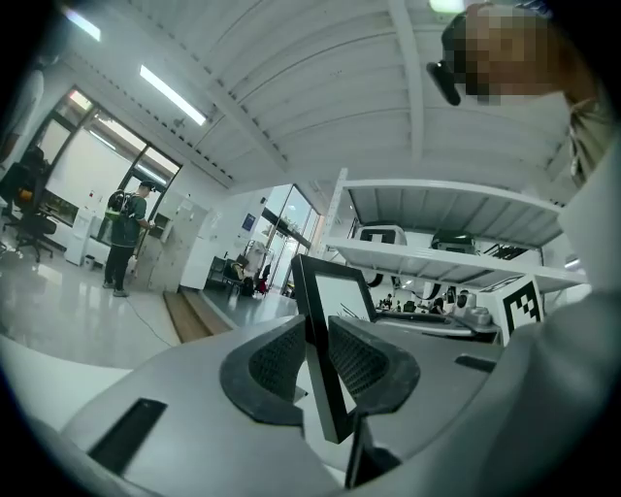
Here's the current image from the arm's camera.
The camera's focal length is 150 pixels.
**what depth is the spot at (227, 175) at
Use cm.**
Approximately 316.0 centimetres

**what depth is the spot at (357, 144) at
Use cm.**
Approximately 163.0 centimetres

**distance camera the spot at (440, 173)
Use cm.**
Approximately 125.2 centimetres

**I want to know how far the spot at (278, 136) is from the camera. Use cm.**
Approximately 181.5 centimetres

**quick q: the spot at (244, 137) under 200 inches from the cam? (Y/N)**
Y

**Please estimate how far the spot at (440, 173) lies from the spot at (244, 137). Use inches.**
Approximately 111.4 inches

